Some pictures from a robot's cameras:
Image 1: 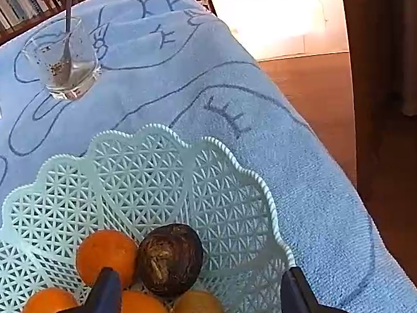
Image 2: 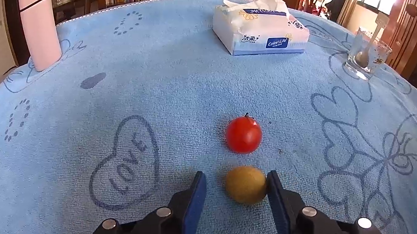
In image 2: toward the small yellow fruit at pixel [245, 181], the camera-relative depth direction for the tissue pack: closer
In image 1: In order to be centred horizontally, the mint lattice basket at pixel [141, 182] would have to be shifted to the right.
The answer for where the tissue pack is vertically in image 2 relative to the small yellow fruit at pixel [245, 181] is up.
